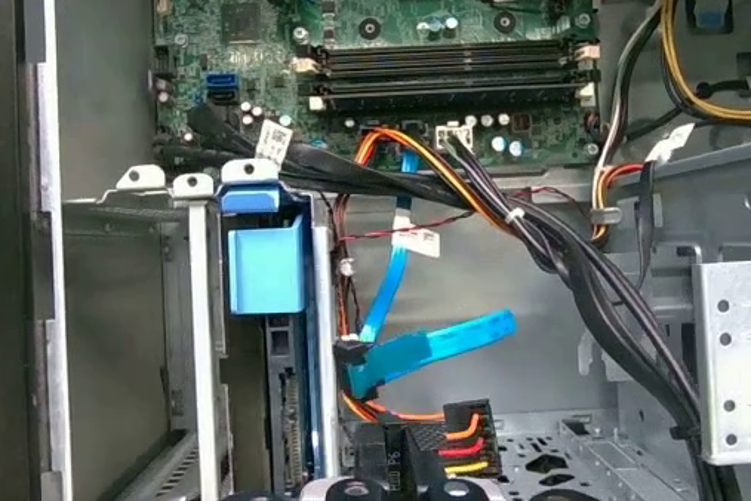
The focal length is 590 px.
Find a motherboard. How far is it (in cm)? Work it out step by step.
Position in the image: (323, 9)
Edges: (156, 17), (594, 17)
Apparent size = 594 - 156 = 438 px
Actual size: about 24.3 cm
Distance from the camera = focal length * actual size / apparent size = 590 * 24.3 / 438 = 32.7 cm
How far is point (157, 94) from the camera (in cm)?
32.0
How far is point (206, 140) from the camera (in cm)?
28.5
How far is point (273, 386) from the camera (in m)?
0.18
